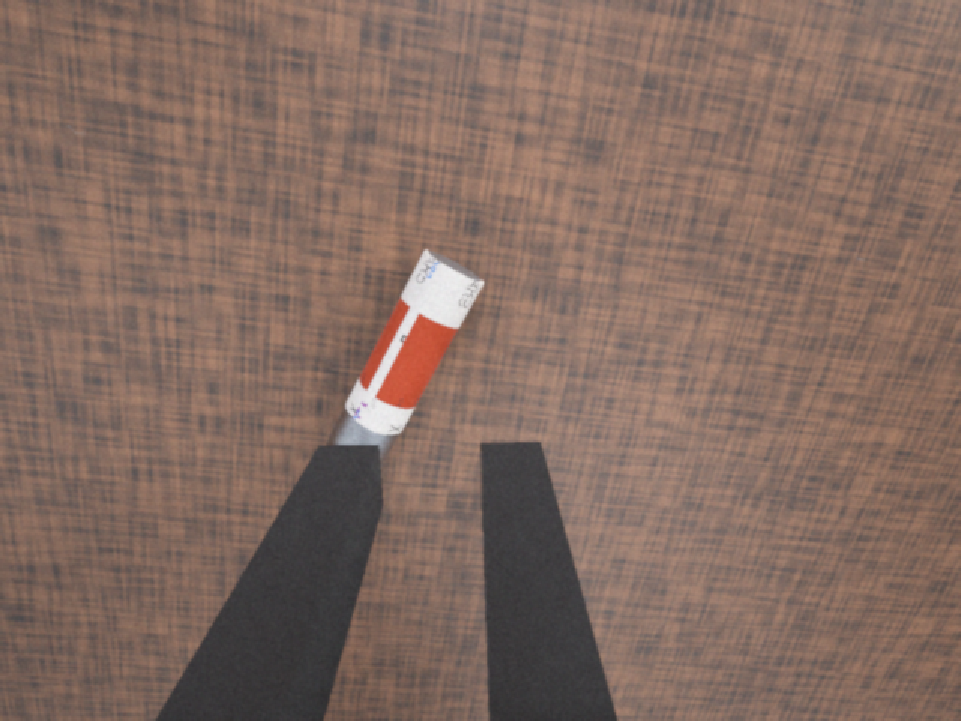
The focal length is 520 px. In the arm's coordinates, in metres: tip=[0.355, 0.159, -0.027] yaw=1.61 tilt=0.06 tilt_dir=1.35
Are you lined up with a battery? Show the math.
Battery: pixel (407, 353)
Where the gripper would land: (433, 393)
Offset right in the image ≈ -0.006 m
Offset up in the image ≈ 0.019 m
Image right, in the arm's axes = (cos(yaw), sin(yaw)) = (cos(1.61), sin(1.61)) = (-0.039, 0.999)
Image up, in the arm's axes = (-sin(yaw), cos(yaw)) = (-0.999, -0.039)
Move = offset right × image right + offset up × image up = -0.006 × (-0.039, 0.999) + 0.019 × (-0.999, -0.039) = (-0.019, -0.007) m
Target = tip + move = (0.355, 0.159) + (-0.019, -0.007) = (0.336, 0.152) m
Distance to move = √((-0.019)² + (-0.007)²) = 0.02025 m
Lined up (within 0.02 m)? 0.02025 ≥ 0.02, so no
